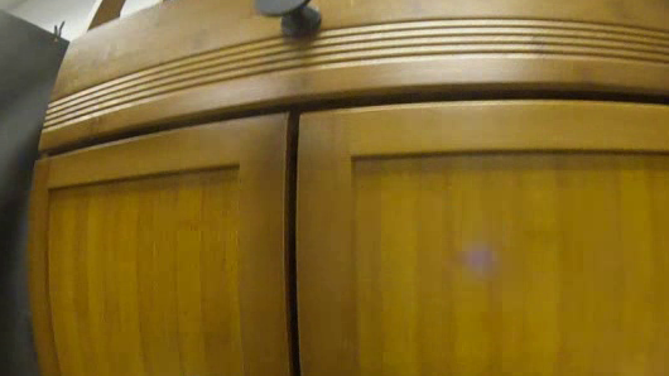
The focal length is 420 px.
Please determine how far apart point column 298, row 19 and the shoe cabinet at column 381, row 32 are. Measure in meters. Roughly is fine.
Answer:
approximately 0.06 m
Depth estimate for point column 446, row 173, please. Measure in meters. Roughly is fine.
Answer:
approximately 0.22 m
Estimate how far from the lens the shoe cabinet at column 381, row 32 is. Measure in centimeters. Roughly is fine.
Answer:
approximately 26 cm
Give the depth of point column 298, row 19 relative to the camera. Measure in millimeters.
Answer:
approximately 256 mm
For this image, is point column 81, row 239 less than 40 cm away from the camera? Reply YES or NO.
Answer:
YES
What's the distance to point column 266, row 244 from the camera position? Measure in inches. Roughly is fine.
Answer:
approximately 10 in
